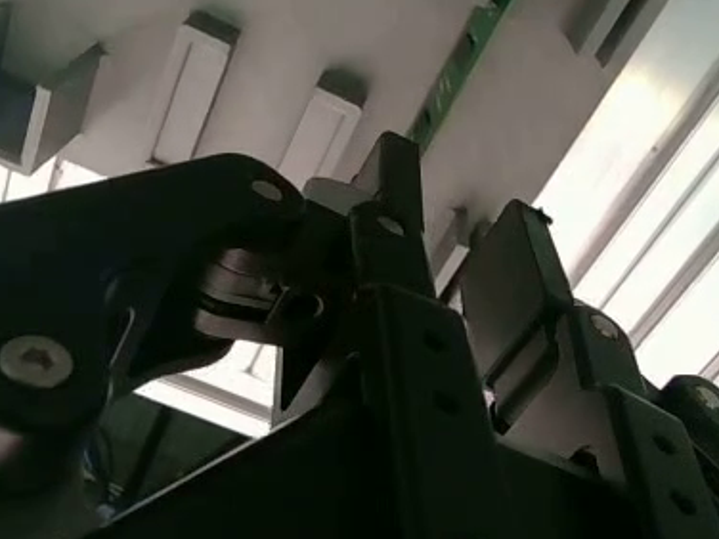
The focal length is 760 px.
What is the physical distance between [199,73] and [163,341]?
6.64 inches

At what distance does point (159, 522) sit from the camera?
6.6 centimetres

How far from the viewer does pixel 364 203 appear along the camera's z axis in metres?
0.126

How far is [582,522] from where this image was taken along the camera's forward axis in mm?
84

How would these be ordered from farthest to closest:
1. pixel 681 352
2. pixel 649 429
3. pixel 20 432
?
1. pixel 681 352
2. pixel 649 429
3. pixel 20 432

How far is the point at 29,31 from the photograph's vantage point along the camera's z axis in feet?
0.859

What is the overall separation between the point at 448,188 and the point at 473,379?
0.194 metres

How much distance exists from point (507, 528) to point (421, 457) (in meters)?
0.010

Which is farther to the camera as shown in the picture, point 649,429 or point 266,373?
point 266,373

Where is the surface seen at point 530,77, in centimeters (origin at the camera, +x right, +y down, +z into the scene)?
(5.8, -6.5, 25.2)

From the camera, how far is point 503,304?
13.8 cm

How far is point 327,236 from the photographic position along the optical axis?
0.392 ft

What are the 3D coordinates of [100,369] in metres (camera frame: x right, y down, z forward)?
(-0.025, 0.010, 0.075)

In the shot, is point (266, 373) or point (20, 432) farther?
point (266, 373)

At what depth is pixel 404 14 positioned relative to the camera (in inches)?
9.62

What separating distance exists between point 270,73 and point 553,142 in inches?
4.01

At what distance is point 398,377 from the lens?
0.273ft

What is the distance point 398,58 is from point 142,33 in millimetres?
87

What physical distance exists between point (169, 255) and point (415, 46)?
0.583 ft

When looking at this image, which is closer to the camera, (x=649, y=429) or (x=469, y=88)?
(x=649, y=429)

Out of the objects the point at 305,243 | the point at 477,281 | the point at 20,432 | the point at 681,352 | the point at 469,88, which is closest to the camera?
the point at 20,432

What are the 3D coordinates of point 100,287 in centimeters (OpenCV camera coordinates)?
(-2.8, 0.2, 8.4)

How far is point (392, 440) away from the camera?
0.076m
